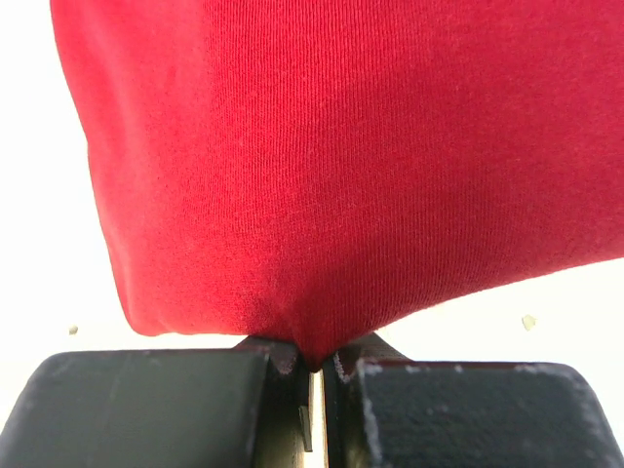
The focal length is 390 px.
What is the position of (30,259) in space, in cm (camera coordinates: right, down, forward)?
(-22.1, 1.5, 29.0)

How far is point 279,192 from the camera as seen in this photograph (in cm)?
8.6

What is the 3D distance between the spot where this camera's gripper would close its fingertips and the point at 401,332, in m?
0.094

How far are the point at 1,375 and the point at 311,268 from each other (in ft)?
1.243

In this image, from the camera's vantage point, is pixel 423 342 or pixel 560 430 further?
pixel 423 342

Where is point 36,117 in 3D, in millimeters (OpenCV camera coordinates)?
(-195, -85, 261)

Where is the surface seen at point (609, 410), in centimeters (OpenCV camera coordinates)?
(15.3, 9.0, 20.0)

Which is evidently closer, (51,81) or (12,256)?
(51,81)

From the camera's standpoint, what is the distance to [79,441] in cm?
3.0

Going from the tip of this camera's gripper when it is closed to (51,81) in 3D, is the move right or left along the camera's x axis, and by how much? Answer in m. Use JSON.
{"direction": "left", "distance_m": 0.177}

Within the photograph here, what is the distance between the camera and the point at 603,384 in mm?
198

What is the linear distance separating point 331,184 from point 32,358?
34.7 cm

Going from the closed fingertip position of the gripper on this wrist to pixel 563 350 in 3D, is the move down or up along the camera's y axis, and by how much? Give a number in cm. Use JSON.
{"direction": "down", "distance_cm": 4.0}

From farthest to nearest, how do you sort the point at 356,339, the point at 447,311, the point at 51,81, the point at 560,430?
1. the point at 51,81
2. the point at 447,311
3. the point at 356,339
4. the point at 560,430

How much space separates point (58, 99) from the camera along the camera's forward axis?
253mm

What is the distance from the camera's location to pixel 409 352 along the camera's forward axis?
22.3cm

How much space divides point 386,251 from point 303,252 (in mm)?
19

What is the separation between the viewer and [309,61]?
8.2 centimetres

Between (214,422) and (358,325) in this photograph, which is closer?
(214,422)

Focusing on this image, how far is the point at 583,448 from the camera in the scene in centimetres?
2.9

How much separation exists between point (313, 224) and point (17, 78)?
0.947ft

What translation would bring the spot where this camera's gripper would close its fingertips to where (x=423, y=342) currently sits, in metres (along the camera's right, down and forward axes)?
(0.061, 0.041, 0.070)

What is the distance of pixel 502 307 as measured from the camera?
0.204m

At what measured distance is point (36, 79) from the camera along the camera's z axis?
255 mm

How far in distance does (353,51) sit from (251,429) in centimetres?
7.5

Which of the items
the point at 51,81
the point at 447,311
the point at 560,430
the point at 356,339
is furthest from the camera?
the point at 51,81

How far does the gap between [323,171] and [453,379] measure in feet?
0.195
